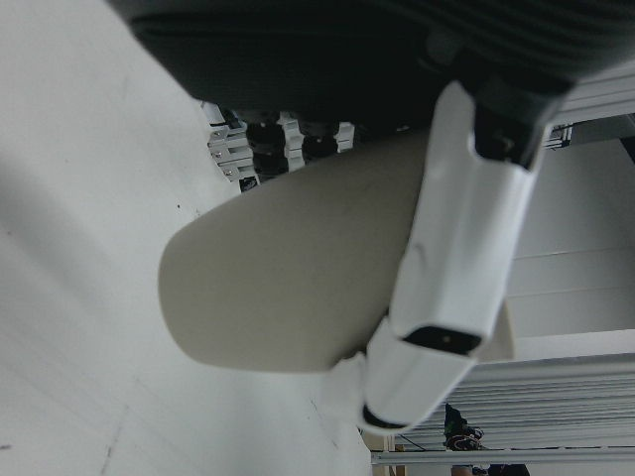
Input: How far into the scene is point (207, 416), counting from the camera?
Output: 518 millimeters
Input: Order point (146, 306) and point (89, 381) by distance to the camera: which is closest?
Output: point (89, 381)
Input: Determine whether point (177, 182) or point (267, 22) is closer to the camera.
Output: point (267, 22)
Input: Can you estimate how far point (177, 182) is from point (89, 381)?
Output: 238 millimeters
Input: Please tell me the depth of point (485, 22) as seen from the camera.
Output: 61 millimeters
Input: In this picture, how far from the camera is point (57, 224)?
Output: 345 millimeters
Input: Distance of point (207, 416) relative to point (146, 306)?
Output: 164 millimeters
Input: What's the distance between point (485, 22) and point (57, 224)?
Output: 359 millimeters
